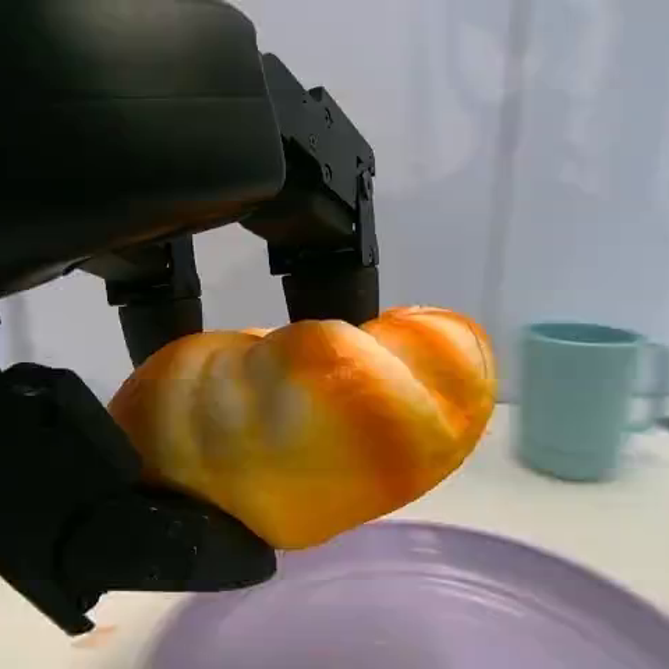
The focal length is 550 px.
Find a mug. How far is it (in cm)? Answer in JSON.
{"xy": [581, 368], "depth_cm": 34.0}
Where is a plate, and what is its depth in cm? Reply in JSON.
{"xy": [395, 595], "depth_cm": 24.2}
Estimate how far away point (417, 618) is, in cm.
23.0
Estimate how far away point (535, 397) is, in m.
0.366
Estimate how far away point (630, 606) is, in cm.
21.3
